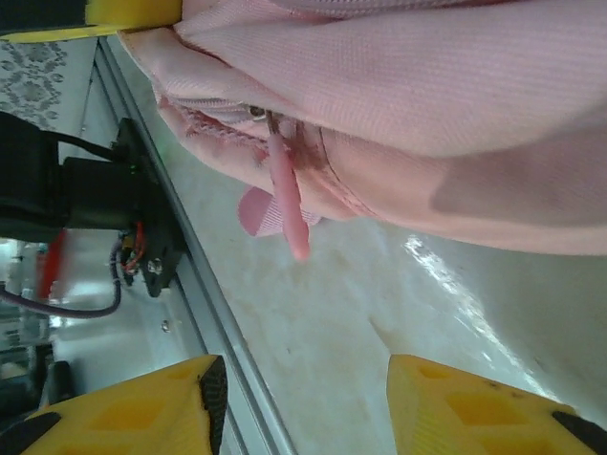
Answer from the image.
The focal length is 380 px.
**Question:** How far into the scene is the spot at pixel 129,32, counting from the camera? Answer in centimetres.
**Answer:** The spot at pixel 129,32 sits about 14.0 centimeters away.

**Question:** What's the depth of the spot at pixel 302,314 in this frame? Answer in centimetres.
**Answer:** Maybe 18.8 centimeters.

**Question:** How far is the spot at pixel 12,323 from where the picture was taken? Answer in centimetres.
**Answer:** Maybe 63.4 centimeters.

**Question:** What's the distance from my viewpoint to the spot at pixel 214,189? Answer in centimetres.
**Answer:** It's 26.1 centimeters away.

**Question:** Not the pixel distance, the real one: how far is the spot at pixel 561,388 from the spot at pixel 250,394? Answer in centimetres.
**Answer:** Best guess: 16.3 centimeters.

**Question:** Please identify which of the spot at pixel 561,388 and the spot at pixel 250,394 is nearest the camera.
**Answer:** That would be the spot at pixel 561,388.

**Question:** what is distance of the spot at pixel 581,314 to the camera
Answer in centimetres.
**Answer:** Somewhere near 10.1 centimeters.

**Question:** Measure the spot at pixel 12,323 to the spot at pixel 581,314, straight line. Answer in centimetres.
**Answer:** Straight line: 79.5 centimeters.

